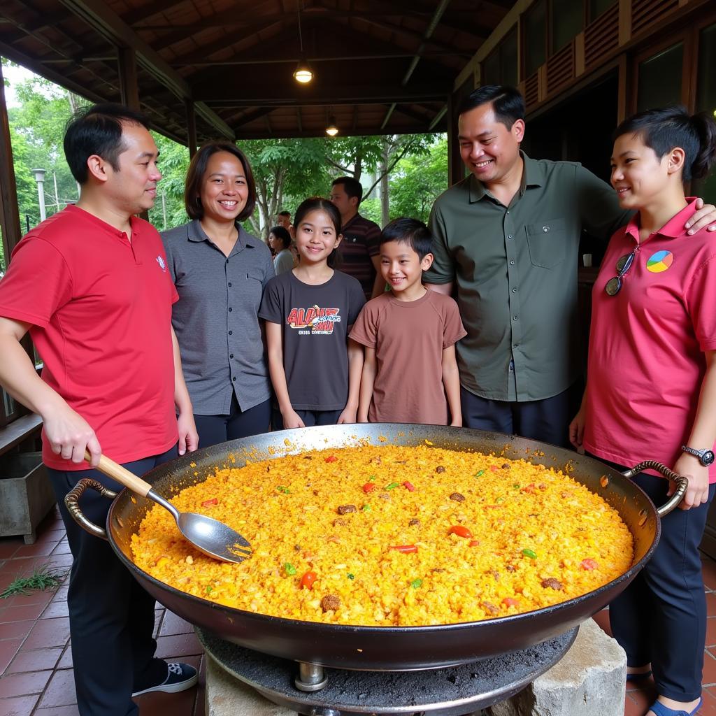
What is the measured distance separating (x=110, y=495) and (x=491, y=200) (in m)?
1.77

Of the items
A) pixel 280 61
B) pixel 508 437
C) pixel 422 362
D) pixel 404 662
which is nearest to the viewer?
pixel 404 662

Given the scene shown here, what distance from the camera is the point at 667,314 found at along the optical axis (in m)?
1.71

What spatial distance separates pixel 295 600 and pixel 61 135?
185cm

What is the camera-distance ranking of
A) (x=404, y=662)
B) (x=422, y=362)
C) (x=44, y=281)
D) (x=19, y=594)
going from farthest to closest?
(x=19, y=594) > (x=422, y=362) > (x=44, y=281) > (x=404, y=662)

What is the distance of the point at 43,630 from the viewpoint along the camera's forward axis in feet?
8.77

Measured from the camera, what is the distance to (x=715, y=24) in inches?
116

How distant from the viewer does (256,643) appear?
3.34ft

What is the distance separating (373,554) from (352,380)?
1356 millimetres

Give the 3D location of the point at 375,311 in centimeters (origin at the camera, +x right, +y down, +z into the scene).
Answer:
(8, -20, 252)

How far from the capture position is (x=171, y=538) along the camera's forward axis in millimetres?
1437

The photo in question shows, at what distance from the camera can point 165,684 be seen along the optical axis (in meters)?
2.20

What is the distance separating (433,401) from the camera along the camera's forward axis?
8.07ft

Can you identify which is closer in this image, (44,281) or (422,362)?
(44,281)

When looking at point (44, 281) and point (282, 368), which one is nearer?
point (44, 281)

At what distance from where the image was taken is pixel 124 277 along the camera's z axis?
1.73 meters

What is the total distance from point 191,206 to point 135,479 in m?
1.47

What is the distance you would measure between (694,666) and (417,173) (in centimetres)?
1517

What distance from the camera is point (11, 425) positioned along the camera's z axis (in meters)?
3.97

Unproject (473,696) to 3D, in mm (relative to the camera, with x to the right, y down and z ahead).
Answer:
(222, 649, 1137)

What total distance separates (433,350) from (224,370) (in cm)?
86

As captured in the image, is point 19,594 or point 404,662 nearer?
point 404,662

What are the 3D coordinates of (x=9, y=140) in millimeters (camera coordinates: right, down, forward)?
(-2308, -1442, 3930)
